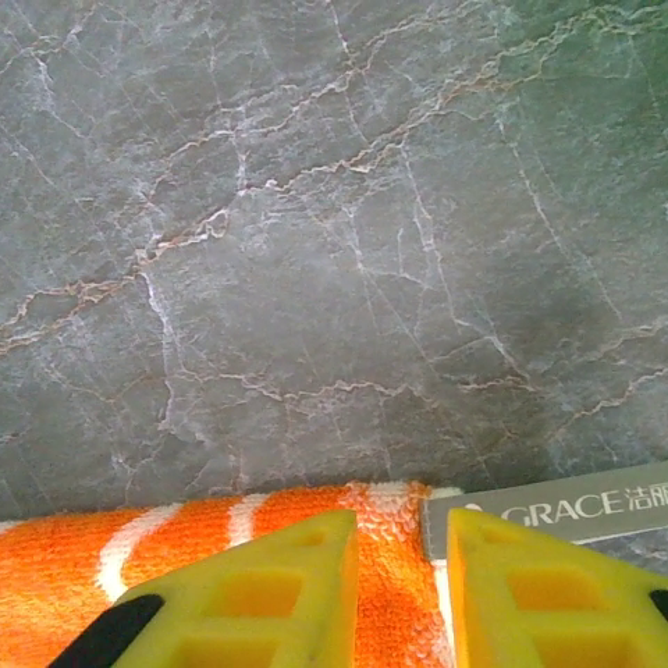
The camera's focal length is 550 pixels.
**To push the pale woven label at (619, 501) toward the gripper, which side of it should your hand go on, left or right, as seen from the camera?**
right

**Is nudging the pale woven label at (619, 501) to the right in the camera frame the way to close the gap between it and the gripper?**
no

